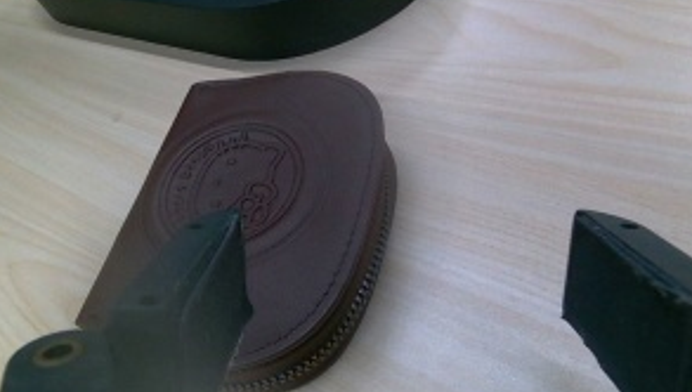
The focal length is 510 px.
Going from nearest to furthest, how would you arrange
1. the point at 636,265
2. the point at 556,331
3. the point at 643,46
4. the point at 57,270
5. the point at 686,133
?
the point at 636,265
the point at 556,331
the point at 686,133
the point at 643,46
the point at 57,270

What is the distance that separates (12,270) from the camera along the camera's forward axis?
21.2cm

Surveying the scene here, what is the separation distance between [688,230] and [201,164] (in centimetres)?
14.8

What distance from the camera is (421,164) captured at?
18.0 cm

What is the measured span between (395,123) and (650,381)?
136 mm

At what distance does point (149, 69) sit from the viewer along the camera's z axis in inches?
10.58

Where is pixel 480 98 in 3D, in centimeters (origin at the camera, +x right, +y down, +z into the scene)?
(5.0, -3.6, 19.0)

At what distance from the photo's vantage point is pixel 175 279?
7.2 centimetres

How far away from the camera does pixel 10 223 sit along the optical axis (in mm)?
230

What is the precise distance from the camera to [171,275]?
7.3 cm

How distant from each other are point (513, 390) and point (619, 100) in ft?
0.344

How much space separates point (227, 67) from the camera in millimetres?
249

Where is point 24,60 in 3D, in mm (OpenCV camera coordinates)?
(-195, -82, 317)

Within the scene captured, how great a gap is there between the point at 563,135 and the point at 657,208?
0.038 metres

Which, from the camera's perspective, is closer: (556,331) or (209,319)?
(209,319)

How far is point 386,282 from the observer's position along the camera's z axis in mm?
158

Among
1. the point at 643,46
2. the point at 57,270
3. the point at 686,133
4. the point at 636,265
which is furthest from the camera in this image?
the point at 57,270

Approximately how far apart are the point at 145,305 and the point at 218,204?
3.81 inches

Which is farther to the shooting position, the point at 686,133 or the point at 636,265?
the point at 686,133

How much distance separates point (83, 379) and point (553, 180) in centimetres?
14.3

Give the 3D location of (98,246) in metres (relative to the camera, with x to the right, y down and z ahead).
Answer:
(-0.098, 0.020, 0.205)

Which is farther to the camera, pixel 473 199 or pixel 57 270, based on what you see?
pixel 57 270

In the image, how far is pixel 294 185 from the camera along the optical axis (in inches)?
6.14
